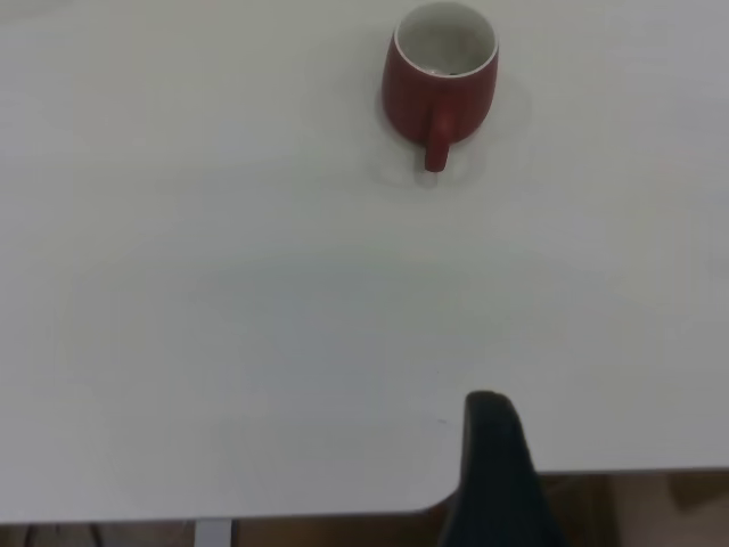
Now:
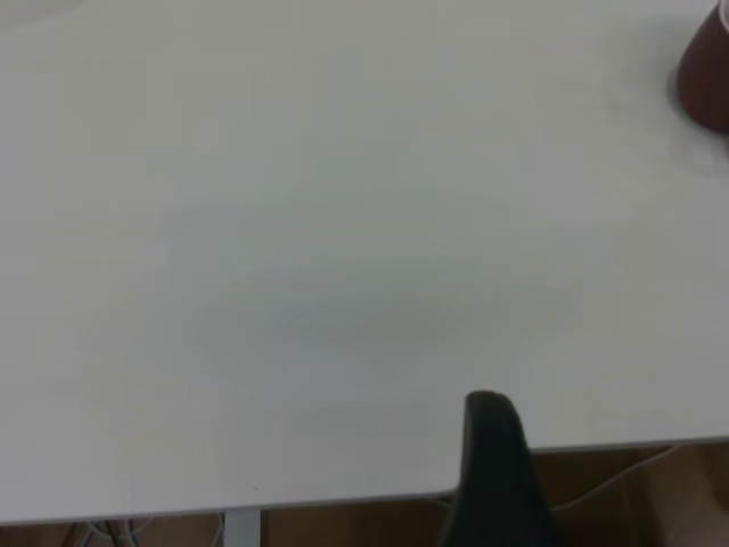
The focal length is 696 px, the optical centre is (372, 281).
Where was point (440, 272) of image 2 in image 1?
[421, 296]
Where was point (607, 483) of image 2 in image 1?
[572, 483]
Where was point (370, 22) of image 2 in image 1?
[365, 38]
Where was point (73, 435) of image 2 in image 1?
[55, 442]
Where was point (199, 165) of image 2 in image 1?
[189, 176]
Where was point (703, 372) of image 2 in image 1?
[666, 406]
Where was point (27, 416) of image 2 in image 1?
[10, 421]
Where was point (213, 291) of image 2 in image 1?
[198, 304]
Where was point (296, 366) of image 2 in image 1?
[277, 383]
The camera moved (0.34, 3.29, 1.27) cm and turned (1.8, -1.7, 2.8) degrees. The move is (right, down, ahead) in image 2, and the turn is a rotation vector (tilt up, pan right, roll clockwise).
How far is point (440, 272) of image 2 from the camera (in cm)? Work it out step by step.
Same point in image 1: (421, 296)
Lens distortion: small
Corrected for the turn = (421, 296) rotated by (-1.8, 1.7, -2.8) degrees = (443, 315)
Disparity in y = 315 - 272 = 43 px
Pixels from centre = 315 - 281 = 34 px
Depth = (focal length × move down - pixels from centre × move ahead) / disparity = (696 × 3.29 - 34 × 1.27) / 43 = (2289.84 - 43.18) / 43 = 2246.66 / 43 = 52.2 cm
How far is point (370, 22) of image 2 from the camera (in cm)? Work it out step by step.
Same point in image 1: (365, 38)
Lens distortion: small
Corrected for the turn = (365, 38) rotated by (-1.8, 1.7, -2.8) degrees = (374, 62)
Disparity in y = 62 - 22 = 40 px
Pixels from centre = 62 - 281 = -219 px
Depth = (focal length × move down - pixels from centre × move ahead) / disparity = (696 × 3.29 - (-219) × 1.27) / 40 = (2289.84 - (-278.13)) / 40 = 2567.97 / 40 = 64.2 cm
